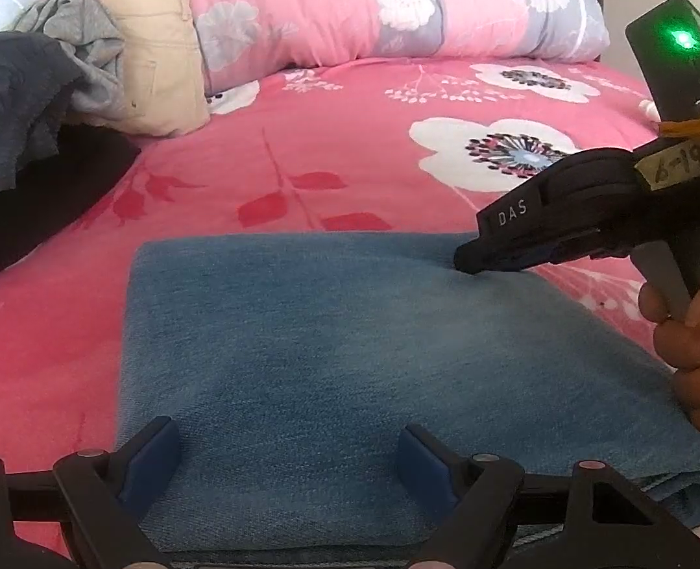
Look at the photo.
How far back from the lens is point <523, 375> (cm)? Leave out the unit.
17.8
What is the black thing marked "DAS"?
A hand-held gripper device
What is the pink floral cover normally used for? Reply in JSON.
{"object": "pink floral cover", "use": "covering a bed"}
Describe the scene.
A folded piece of blue denim clothing lies on a bed with a pink floral cover, with more clothes piled at the left. A hand at the right holds a black gripper device with a green light, its tip over the denim. Another gripper's dark jaws show along the bottom edge.
